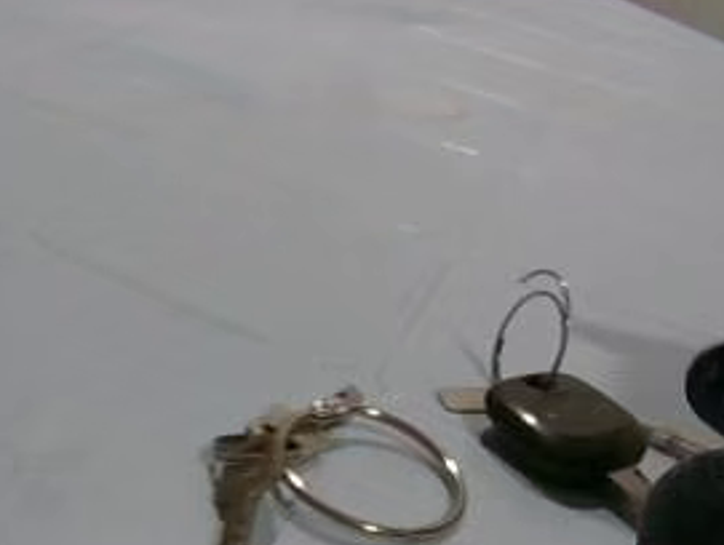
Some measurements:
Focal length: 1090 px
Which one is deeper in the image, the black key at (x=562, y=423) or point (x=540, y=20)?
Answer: Point (x=540, y=20).
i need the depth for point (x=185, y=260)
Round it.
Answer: 31 centimeters.
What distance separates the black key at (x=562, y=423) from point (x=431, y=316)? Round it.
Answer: 7 centimeters.
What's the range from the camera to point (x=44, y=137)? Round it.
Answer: 39 centimeters.
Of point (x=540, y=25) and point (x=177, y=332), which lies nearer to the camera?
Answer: Point (x=177, y=332).
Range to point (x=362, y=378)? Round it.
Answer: 26 centimeters.
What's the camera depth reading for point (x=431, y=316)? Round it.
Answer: 30 centimeters.
